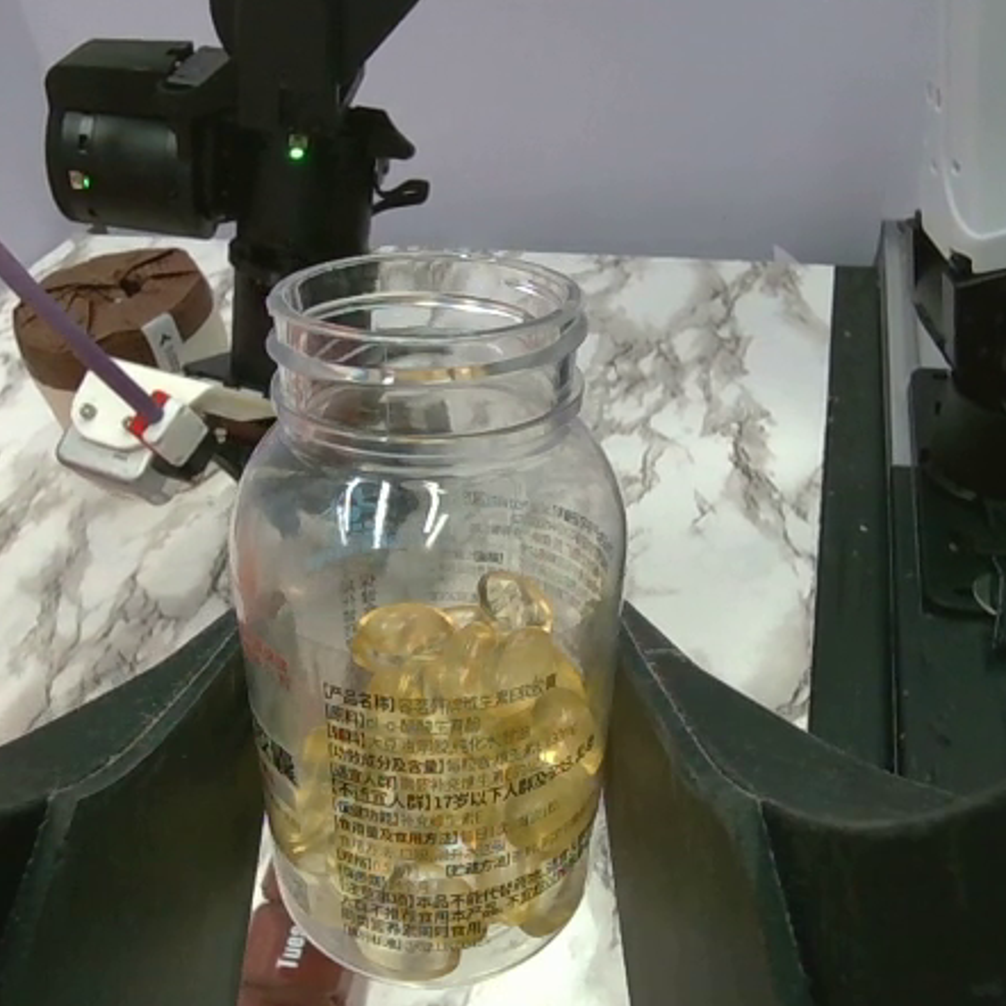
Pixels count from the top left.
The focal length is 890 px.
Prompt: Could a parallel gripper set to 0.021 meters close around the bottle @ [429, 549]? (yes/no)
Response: no

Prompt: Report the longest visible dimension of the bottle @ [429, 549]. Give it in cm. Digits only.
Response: 9.5

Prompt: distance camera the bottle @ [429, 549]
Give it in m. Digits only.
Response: 0.096

